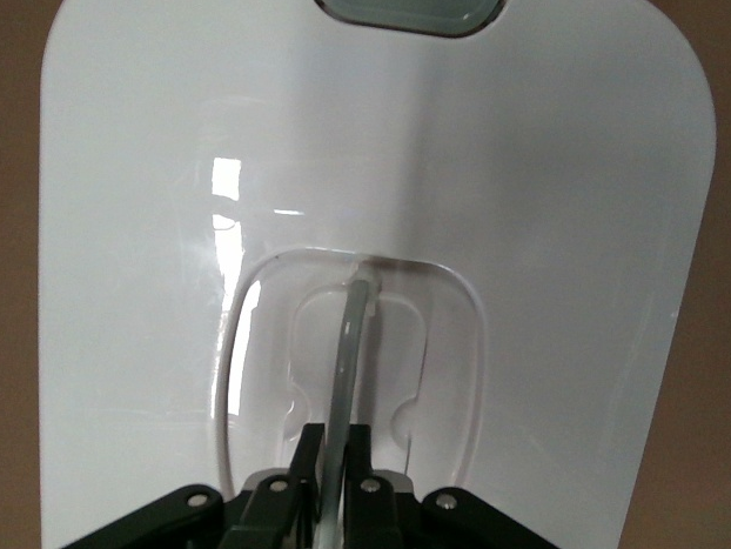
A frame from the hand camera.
Prompt: Pixel column 601, row 452 closer than pixel column 451, row 499? True or false?
Response: false

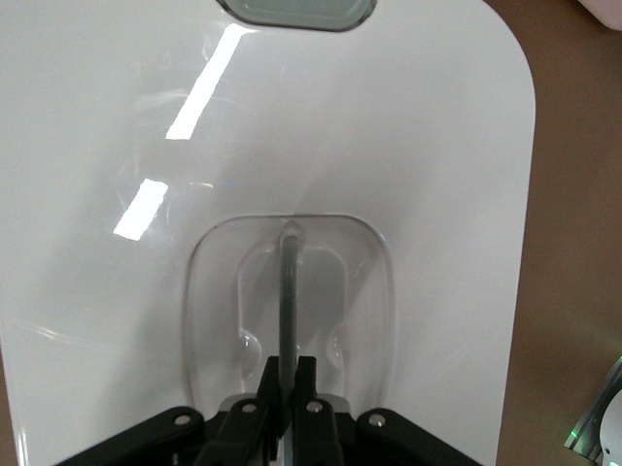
Prompt: Pixel column 414, row 428 closer than pixel column 419, row 83? True or false?
Response: true

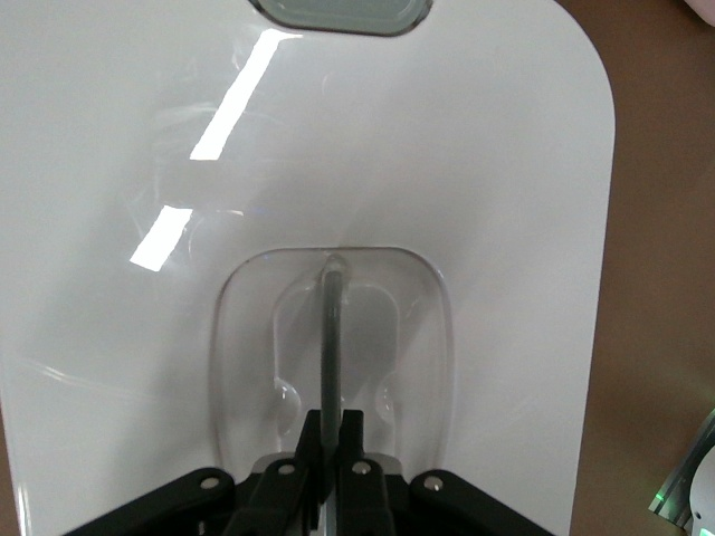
Prompt: Pixel column 203, row 295 closer than pixel column 295, row 452? True or false?
Response: false

